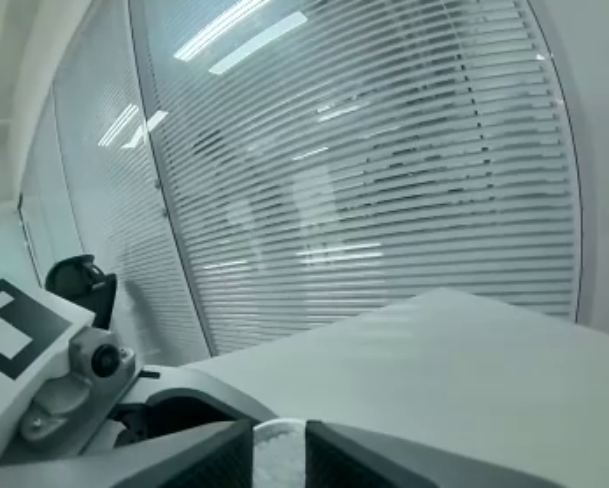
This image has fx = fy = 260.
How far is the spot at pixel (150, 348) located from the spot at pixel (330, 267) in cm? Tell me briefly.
It comes to 123.6 centimetres.
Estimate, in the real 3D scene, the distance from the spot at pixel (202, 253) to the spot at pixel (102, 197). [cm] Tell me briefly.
Around 81.5 centimetres.
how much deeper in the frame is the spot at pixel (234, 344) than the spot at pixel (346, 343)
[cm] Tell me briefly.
The spot at pixel (234, 344) sits 57.7 centimetres further back.
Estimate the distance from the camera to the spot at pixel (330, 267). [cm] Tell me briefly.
I'd estimate 68.7 centimetres.
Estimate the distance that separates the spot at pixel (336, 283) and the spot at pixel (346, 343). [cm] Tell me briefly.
~33.5 centimetres
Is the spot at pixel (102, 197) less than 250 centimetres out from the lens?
Yes
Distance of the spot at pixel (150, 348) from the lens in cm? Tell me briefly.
It's roughly 128.5 centimetres from the lens.
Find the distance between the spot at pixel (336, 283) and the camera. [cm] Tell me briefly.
The depth is 68.9 centimetres.
